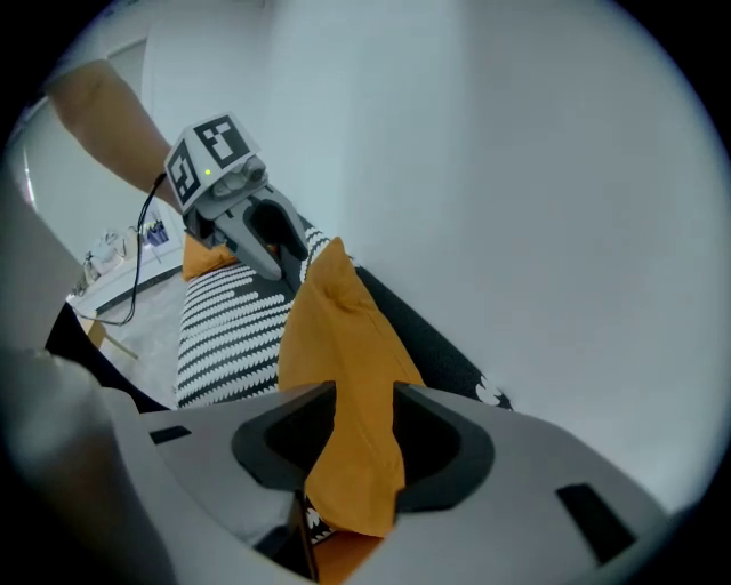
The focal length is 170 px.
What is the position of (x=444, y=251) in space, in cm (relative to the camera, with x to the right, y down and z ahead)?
(13.2, -7.2, 26.7)

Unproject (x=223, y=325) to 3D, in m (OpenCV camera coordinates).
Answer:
(-0.547, 0.113, 0.553)

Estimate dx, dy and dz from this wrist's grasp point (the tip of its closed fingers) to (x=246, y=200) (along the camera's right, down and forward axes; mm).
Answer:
(-130, -162, 54)

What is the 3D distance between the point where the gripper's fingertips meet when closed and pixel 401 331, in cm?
23.9

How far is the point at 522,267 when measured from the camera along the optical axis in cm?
17.5

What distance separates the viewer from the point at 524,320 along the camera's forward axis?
188mm

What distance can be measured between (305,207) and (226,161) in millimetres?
630

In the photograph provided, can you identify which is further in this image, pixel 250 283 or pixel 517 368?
pixel 250 283

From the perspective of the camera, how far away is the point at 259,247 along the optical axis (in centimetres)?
17.0

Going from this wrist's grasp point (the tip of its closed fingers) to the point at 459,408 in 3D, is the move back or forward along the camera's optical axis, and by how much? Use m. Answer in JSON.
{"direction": "back", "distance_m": 0.041}

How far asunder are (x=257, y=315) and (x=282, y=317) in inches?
4.07

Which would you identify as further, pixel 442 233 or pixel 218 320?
pixel 218 320

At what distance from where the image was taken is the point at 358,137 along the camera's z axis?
1.054 feet

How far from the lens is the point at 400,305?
0.37 meters

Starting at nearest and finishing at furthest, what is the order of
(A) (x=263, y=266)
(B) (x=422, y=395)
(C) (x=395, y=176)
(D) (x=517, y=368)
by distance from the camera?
(B) (x=422, y=395)
(A) (x=263, y=266)
(D) (x=517, y=368)
(C) (x=395, y=176)

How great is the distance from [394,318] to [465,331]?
0.14 meters

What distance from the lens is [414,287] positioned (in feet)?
1.15

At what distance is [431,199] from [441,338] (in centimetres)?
24.7

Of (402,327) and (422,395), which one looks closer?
(422,395)

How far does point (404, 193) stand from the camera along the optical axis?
289mm

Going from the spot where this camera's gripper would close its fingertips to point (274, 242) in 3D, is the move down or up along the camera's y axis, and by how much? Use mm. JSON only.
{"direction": "up", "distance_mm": 131}

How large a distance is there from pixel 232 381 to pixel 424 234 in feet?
2.15

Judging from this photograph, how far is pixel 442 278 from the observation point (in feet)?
0.94

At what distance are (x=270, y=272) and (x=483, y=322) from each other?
312 mm

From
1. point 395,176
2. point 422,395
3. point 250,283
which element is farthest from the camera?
point 250,283

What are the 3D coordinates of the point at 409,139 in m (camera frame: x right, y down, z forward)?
(0.076, -0.268, 0.233)

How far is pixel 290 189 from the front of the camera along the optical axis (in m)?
0.80
